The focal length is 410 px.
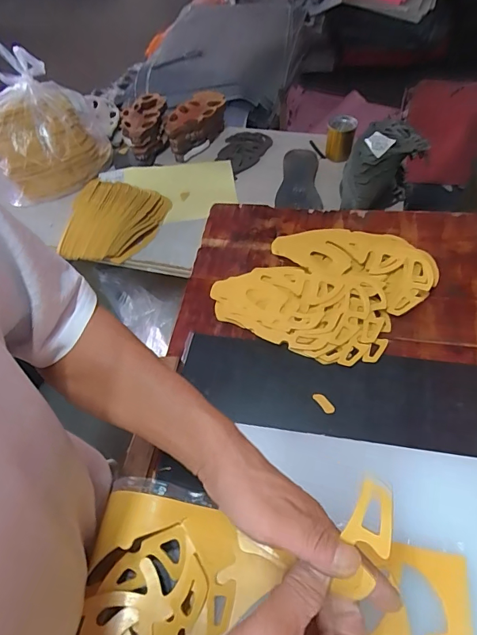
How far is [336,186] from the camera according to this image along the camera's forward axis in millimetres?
1038

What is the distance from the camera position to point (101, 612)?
42.2cm

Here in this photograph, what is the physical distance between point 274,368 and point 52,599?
1.217 ft

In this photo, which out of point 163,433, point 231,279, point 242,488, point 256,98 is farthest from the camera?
point 256,98

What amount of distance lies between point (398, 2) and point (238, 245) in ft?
6.818

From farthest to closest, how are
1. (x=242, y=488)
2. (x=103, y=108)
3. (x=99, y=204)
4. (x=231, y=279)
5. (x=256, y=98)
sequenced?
(x=256, y=98), (x=103, y=108), (x=99, y=204), (x=231, y=279), (x=242, y=488)

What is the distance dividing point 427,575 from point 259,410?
10.49 inches

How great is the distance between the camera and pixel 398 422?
1.723 ft

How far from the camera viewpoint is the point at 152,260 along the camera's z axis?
968mm

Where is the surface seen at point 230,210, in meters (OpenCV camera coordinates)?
(-0.017, -0.217, 0.828)

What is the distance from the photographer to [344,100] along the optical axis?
2.121m

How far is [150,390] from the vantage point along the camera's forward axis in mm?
348

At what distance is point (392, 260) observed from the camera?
650mm

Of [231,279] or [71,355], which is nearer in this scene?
[71,355]

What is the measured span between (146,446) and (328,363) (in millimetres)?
278

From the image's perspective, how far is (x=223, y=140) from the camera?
119.5 centimetres

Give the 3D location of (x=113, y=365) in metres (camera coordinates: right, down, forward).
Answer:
(-0.110, 0.042, 0.358)

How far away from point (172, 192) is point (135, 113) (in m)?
0.286

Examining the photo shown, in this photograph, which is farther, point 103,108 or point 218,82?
point 218,82

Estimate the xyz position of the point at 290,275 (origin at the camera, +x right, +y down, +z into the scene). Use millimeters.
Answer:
(84, -69, 660)

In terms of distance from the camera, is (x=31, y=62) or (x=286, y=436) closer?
(x=286, y=436)

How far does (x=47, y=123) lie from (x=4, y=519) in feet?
3.222

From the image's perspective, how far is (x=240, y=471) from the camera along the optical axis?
0.987 feet
